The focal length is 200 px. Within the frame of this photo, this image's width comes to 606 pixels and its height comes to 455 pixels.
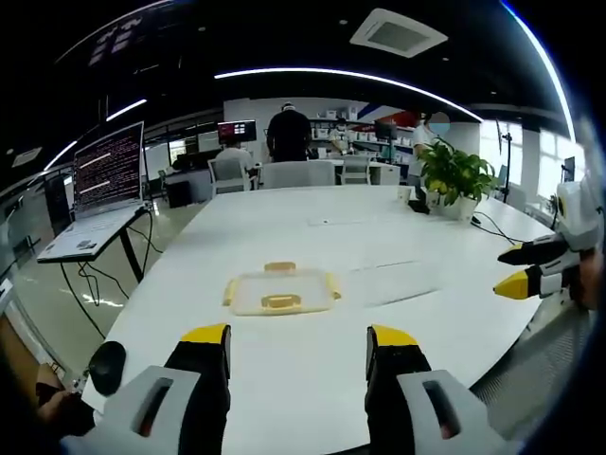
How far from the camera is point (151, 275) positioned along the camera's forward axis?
0.39 m

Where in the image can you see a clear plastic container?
(280, 292)

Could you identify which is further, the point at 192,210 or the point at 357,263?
the point at 192,210

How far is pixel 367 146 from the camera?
15.544 ft

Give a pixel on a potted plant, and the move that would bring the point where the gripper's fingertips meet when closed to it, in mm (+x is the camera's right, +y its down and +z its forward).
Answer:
(453, 176), offset (610, -279, 471)

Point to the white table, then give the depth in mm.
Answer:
(378,237), 538 mm

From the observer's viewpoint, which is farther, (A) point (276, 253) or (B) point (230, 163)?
(B) point (230, 163)

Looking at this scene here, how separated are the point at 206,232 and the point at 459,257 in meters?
0.77

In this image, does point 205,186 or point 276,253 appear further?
point 205,186

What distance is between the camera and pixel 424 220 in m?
0.66

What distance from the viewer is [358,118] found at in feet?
16.10

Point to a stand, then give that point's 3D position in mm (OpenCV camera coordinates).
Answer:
[131,254], at (-621, 73, 543)

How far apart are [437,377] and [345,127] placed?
18.975 feet

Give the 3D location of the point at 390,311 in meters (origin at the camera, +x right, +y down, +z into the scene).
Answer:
(0.150, 0.127, 0.290)

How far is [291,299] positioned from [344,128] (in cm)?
558.4

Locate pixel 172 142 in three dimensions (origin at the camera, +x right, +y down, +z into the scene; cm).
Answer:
(-335.9, -243.5, 412.5)

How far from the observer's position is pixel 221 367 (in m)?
0.07

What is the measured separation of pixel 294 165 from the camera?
4.006 ft

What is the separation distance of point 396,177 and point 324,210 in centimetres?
301.3

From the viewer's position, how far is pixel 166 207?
4.00m

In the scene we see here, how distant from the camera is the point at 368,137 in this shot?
4.71 metres
